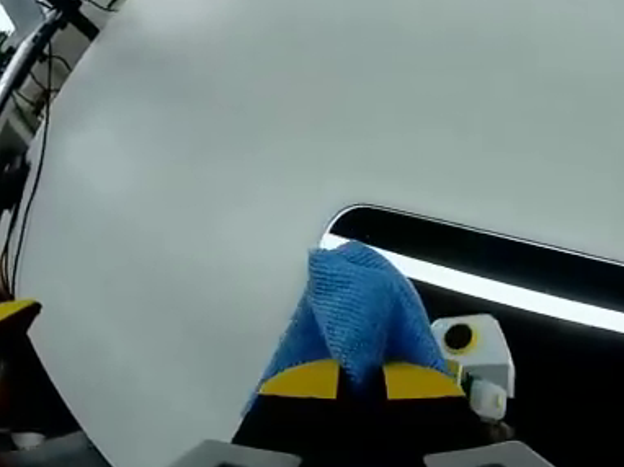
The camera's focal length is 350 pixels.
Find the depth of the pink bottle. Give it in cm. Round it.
No pink bottle in this image.
